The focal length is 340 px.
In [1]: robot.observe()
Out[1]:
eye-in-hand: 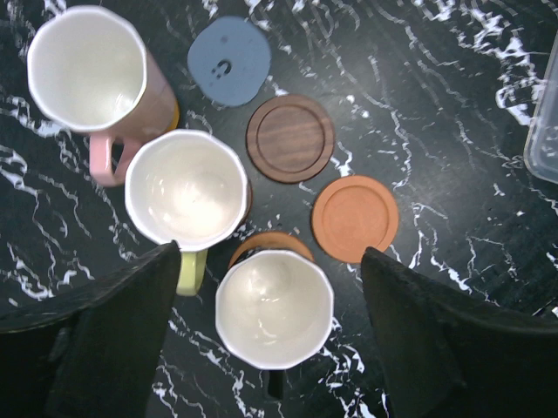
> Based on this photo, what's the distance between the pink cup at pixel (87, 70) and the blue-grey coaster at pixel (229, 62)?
13.8 centimetres.
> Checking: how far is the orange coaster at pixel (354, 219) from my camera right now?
34.9 centimetres.
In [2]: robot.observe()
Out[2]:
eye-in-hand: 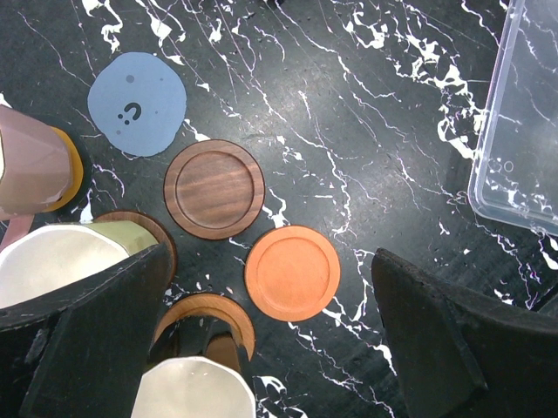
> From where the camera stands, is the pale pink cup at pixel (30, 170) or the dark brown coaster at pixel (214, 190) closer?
The pale pink cup.
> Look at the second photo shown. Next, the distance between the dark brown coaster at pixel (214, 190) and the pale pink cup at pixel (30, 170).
13.7 centimetres.
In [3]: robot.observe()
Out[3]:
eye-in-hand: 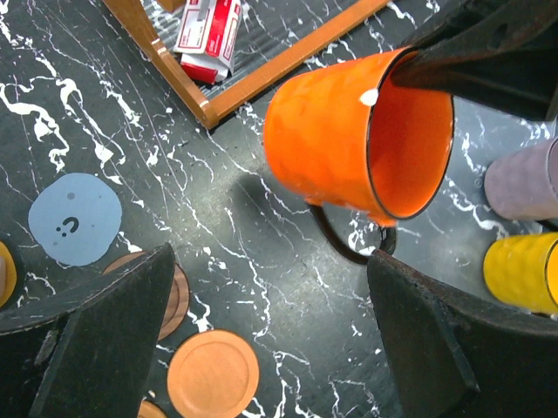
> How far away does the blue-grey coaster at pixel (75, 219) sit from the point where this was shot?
32.9 centimetres.
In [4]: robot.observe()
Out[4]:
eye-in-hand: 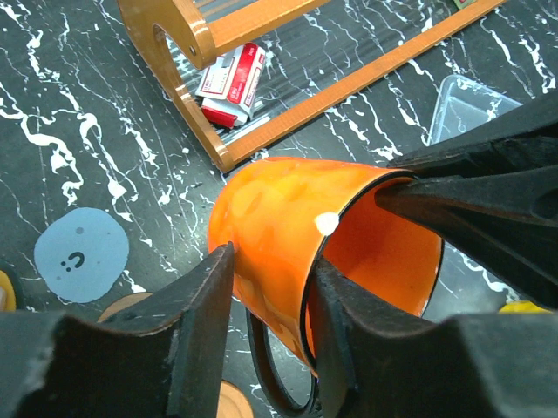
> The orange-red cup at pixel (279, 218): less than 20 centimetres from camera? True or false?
True.
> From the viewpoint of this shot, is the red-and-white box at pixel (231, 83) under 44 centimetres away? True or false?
True.
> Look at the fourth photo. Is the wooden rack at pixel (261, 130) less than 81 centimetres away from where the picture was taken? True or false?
True.
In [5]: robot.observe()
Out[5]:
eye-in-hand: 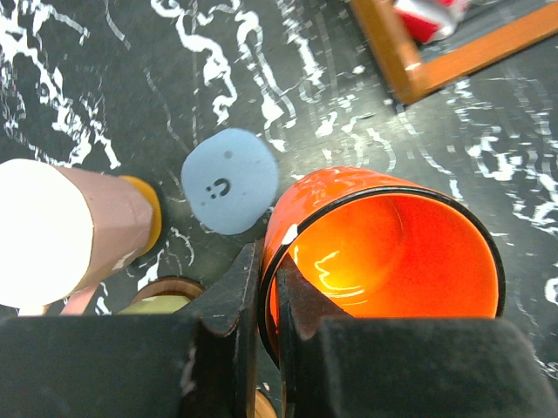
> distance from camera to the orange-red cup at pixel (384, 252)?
18.6 centimetres.
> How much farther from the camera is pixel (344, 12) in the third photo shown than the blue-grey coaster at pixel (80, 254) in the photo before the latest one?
6.3 centimetres.
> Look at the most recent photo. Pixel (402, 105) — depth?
28.3 centimetres.
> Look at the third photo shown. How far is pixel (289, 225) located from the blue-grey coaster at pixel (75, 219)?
21.4 centimetres.
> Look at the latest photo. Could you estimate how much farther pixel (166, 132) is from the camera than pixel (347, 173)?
14.0 centimetres.
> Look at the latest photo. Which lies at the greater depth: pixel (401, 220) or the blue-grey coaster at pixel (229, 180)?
The blue-grey coaster at pixel (229, 180).
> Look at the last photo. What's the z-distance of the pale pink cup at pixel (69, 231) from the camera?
18.5 centimetres.
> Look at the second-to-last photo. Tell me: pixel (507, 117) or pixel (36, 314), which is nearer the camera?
Pixel (36, 314).
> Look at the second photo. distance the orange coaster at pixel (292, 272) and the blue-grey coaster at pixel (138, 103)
20.4 centimetres.
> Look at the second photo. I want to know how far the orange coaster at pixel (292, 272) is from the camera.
31.7 centimetres.
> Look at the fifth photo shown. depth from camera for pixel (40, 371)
3.0 centimetres.
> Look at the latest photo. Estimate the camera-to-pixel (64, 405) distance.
2.9 centimetres.
